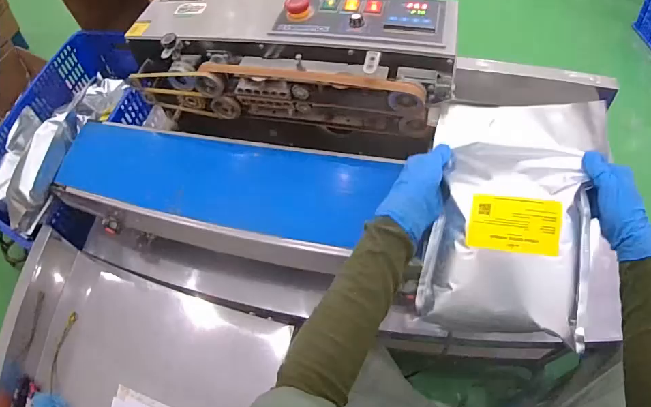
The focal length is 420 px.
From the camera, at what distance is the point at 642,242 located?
357mm

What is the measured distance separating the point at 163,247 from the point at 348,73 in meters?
0.473

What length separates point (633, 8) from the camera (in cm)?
159.6

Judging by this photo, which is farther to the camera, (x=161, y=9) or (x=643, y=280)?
(x=161, y=9)

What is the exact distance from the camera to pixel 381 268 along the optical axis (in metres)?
0.430

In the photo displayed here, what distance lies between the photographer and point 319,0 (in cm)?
58.5

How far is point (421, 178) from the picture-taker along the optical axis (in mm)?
454

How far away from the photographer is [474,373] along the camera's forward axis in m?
0.949

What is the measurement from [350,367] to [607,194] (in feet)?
1.079

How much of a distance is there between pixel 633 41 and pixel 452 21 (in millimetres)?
1742

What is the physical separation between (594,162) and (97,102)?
116.3 cm

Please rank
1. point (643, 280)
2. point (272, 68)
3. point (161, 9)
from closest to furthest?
point (643, 280)
point (272, 68)
point (161, 9)

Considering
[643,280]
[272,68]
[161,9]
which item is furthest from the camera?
[161,9]

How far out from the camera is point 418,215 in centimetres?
44.1

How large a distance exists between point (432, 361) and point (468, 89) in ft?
2.140

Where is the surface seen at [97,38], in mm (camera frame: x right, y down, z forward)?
(-728, -457, 1086)

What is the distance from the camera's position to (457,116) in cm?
52.9

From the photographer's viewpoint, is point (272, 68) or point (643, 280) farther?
point (272, 68)

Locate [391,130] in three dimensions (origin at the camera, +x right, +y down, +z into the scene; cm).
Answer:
(9.7, -10.8, 60.7)

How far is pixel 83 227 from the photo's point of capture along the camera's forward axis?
0.769 m

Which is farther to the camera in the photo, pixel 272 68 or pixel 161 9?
pixel 161 9

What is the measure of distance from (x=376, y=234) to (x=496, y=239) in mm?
125

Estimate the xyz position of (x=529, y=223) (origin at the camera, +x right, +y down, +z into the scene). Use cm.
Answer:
(20.8, 2.6, 39.9)
